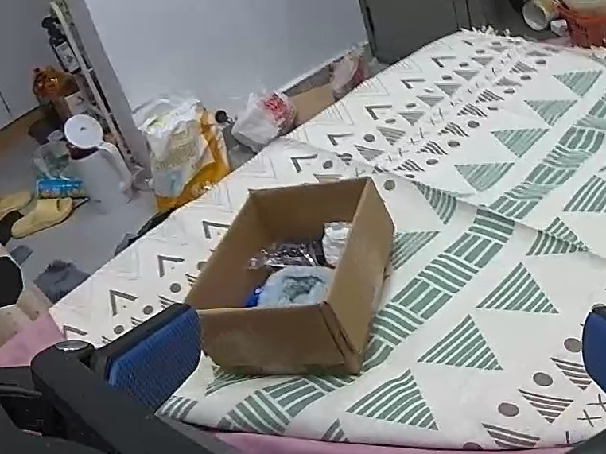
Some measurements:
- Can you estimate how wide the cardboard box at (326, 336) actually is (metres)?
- Around 0.193 meters across.
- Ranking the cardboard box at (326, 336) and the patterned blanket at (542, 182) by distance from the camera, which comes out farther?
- The patterned blanket is further away.
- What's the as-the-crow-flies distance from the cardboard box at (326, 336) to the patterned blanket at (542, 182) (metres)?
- Looks like 0.354 meters.
